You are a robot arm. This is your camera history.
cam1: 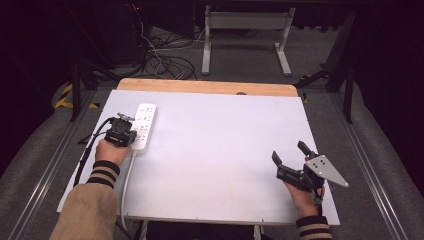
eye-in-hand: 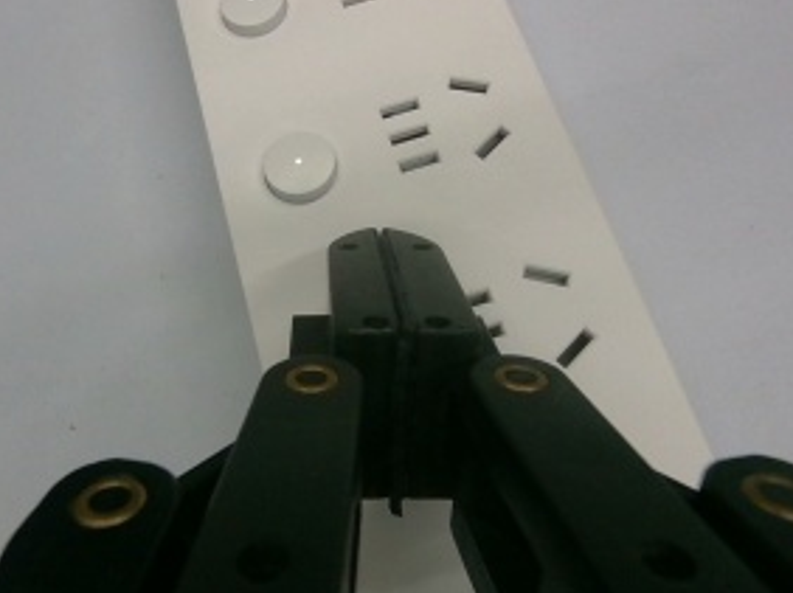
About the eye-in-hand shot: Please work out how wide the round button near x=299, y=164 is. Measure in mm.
15 millimeters.
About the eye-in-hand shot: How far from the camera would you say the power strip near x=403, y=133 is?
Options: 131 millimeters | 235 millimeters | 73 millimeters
131 millimeters
